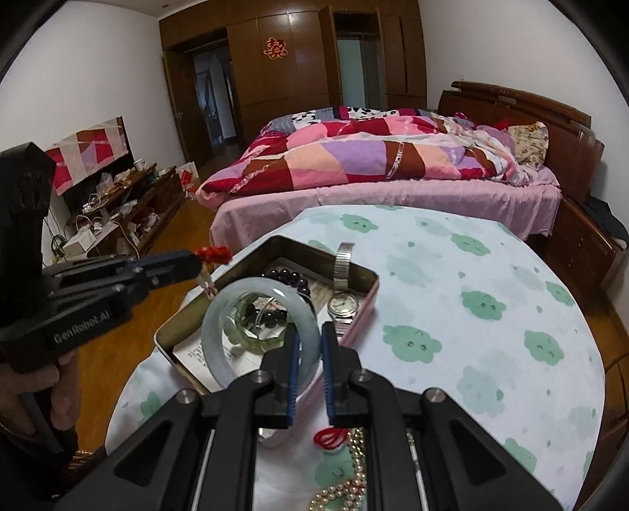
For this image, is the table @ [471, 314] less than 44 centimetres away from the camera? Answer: Yep
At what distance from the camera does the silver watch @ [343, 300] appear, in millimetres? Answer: 266 millimetres
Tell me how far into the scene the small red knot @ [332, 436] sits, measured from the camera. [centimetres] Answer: 16.3 centimetres
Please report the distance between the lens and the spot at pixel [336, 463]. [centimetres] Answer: 14.6 centimetres
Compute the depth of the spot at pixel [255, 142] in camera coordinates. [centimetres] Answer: 137.7 centimetres
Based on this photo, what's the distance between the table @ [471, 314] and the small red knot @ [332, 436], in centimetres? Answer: 20.5 centimetres
